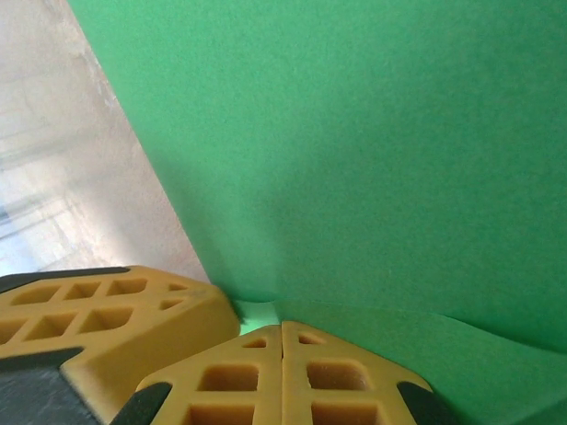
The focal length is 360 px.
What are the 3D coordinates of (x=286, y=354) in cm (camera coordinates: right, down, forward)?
(0.1, 2.9, 7.4)

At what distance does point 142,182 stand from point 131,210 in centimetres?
2.4

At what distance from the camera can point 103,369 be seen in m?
0.071

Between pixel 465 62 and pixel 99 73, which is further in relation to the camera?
pixel 99 73

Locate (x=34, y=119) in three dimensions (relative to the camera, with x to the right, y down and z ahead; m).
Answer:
(-0.120, -0.045, 0.173)

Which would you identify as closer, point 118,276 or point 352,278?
point 352,278

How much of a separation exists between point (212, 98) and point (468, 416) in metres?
0.073

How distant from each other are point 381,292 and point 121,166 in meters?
0.098

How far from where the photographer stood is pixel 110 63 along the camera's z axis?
9.2cm

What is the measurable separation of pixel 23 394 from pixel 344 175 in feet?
0.233

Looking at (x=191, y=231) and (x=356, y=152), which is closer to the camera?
(x=356, y=152)

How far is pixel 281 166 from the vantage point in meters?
0.067

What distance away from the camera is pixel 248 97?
64 mm

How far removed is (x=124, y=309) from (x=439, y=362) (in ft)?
0.234

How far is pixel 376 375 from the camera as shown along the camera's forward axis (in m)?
0.066

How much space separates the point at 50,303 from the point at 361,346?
7.8 centimetres

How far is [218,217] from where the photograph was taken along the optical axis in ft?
0.299

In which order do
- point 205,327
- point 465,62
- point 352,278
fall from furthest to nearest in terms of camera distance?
point 205,327, point 352,278, point 465,62

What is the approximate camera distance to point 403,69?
0.044 metres

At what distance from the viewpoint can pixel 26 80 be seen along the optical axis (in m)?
0.154

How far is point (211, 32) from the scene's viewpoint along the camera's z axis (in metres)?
0.063

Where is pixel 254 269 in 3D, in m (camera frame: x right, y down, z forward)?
(-0.007, 0.014, 0.091)

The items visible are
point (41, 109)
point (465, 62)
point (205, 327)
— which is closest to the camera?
point (465, 62)
